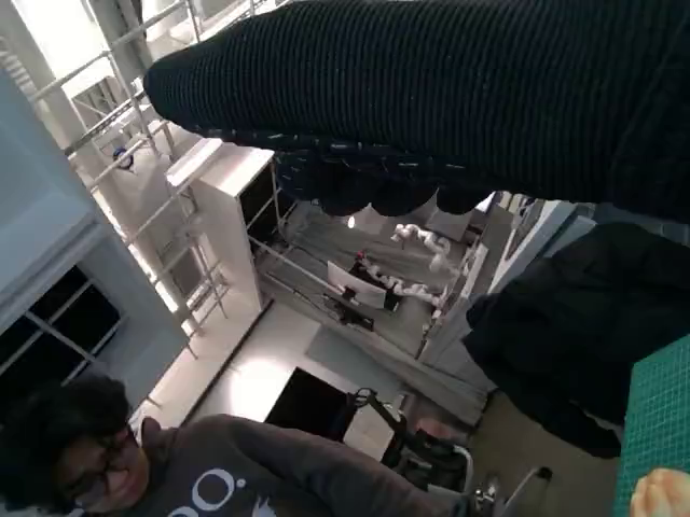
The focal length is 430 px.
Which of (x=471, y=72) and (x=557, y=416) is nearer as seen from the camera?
(x=471, y=72)

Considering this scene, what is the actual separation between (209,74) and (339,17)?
0.091 ft

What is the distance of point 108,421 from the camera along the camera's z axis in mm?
609

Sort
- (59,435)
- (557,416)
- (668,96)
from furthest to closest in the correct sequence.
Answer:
(557,416)
(59,435)
(668,96)

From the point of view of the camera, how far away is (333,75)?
7.5 cm

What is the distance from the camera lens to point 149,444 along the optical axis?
26.92 inches

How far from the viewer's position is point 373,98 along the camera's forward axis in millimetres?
74

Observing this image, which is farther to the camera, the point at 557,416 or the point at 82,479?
the point at 557,416

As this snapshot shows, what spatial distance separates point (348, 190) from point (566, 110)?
0.070 metres

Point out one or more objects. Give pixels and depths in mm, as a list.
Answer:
- person (163, 475): 657 mm

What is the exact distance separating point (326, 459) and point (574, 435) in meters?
0.610

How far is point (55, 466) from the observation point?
0.572 meters

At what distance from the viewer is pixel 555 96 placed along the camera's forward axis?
0.063m

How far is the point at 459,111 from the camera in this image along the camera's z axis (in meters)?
0.070

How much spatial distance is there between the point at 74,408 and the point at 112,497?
0.433 feet

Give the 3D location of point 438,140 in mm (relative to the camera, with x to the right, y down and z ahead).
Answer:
(16, -20, 73)

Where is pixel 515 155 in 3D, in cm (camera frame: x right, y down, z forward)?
(2.7, -1.6, 6.9)

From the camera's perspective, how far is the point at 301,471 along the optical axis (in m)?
0.649
